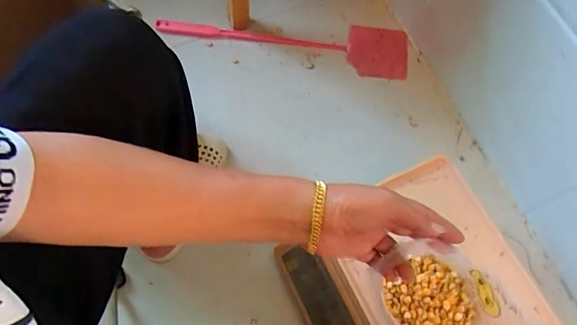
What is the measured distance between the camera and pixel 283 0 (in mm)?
941

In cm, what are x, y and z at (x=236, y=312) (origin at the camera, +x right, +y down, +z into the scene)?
(-8.5, 24.7, 66.0)

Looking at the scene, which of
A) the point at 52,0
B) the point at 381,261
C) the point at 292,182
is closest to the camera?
the point at 292,182

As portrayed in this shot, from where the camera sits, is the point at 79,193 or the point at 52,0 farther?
the point at 52,0

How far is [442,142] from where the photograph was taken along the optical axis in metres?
0.780

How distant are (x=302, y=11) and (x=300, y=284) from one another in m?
0.601

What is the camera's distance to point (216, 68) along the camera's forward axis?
2.762ft

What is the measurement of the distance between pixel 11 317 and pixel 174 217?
0.371 feet

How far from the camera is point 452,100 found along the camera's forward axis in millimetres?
814

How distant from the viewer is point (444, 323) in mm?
533

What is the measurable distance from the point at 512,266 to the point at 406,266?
0.288 meters

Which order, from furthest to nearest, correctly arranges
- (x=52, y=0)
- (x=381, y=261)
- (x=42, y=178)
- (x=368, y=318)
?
(x=52, y=0)
(x=368, y=318)
(x=381, y=261)
(x=42, y=178)

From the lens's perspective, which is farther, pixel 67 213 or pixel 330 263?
pixel 330 263

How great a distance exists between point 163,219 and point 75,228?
0.060m

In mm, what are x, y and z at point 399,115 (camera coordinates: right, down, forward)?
(222, -93, 803)

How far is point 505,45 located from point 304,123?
373 mm

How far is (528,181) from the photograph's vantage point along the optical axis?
0.695 meters

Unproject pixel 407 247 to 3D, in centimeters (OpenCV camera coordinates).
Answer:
(11.5, 8.2, 38.7)

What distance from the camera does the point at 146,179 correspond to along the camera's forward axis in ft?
0.961

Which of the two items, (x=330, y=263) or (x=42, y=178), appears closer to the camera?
(x=42, y=178)

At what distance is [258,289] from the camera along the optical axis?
0.670 metres

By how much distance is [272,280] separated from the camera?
0.671 metres

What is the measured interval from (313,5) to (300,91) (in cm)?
24.0
